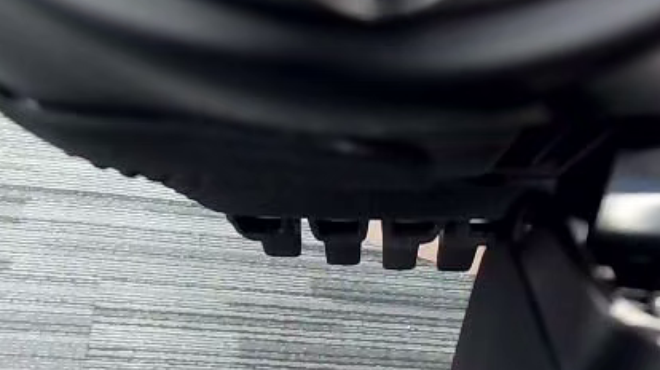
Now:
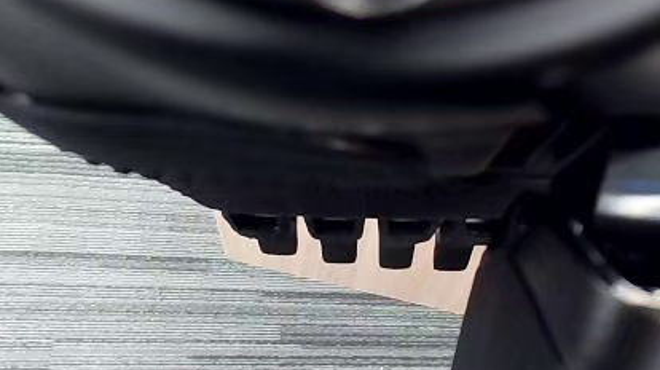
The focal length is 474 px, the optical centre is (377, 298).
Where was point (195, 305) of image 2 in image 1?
[232, 253]
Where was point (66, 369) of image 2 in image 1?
[111, 306]
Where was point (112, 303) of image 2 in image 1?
[154, 247]
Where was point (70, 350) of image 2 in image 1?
[116, 288]
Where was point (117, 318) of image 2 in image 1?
[158, 261]
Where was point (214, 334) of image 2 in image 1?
[249, 282]
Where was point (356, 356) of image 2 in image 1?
[384, 313]
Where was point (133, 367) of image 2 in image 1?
[172, 309]
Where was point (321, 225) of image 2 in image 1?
on the gripper
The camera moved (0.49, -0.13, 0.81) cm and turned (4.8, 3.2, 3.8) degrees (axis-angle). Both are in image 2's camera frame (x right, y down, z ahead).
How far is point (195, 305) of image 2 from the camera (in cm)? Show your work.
In image 1: (232, 253)
Lens distortion: small
Without the rotation = (232, 253) rotated by (-4.8, -3.2, -3.8) degrees = (202, 303)
Parallax in x = 202 − 195 = 7 px, too small to triangulate
Depth by eye ≈ 52.6 cm
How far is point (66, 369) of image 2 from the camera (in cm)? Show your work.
In image 1: (111, 306)
Lens distortion: small
Without the rotation = (111, 306) rotated by (-4.8, -3.2, -3.8) degrees = (76, 366)
Parallax in x = 76 − 66 = 10 px
Pixels from centre = 76 − 377 = -301 px
Depth = (focal length × move right − pixels from centre × move ahead) / parallax = (474 × 0.49 − (-301) × 0.81) / 10 = (232.26 − (-243.81)) / 10 = 476.07 / 10 = 47.6 cm
